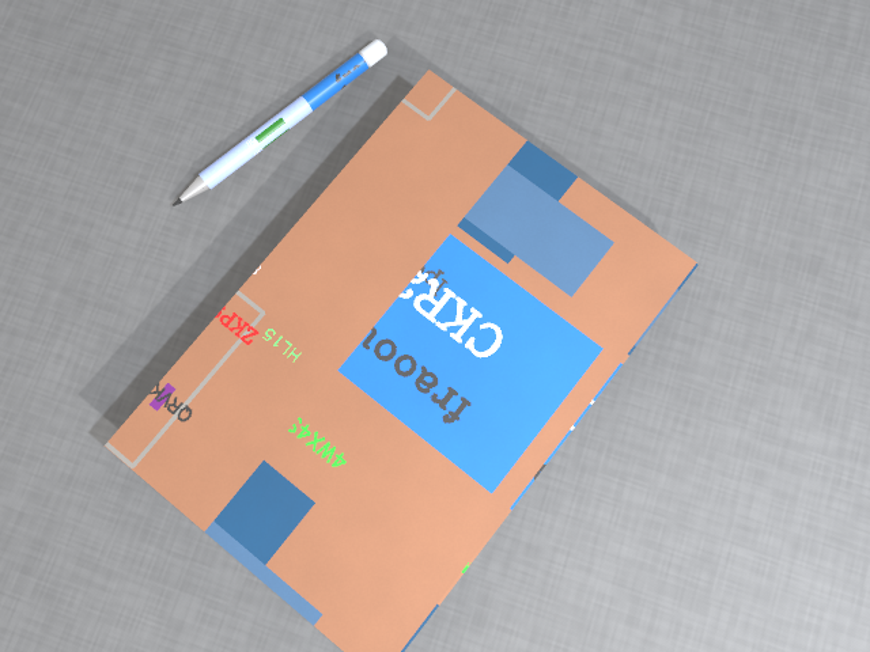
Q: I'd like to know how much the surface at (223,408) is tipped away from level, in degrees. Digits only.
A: 0
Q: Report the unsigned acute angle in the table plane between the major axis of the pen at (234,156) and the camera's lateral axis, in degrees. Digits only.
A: 40
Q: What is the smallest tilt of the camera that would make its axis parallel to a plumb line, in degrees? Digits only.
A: 12
